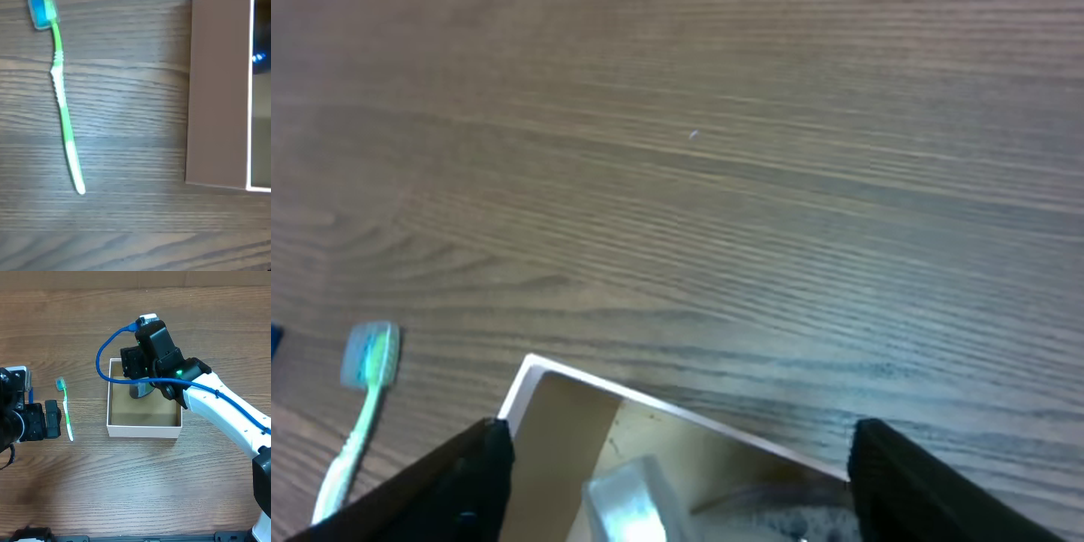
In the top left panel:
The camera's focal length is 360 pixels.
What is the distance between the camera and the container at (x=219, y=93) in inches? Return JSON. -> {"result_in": 12.2}
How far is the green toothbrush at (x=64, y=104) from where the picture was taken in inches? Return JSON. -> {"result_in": 12.7}
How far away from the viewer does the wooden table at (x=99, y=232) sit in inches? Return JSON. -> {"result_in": 12.9}
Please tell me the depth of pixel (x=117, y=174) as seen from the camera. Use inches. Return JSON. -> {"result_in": 13.3}
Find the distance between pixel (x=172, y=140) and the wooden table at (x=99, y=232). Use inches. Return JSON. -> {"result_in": 4.3}
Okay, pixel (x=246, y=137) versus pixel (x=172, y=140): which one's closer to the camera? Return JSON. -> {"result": "pixel (x=246, y=137)"}
